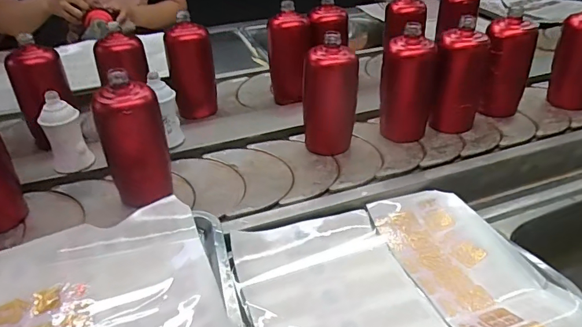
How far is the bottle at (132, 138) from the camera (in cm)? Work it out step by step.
Edge pixels: (114, 68), (151, 203)
True size ≈ 18.9 cm
Apparent size = √((151 − 114)² + (203 − 68)²) = 140 px
Focal length ≈ 460 px
Distance = focal length × true size / apparent size = 460 × 18.9 / 140 = 62.1 cm
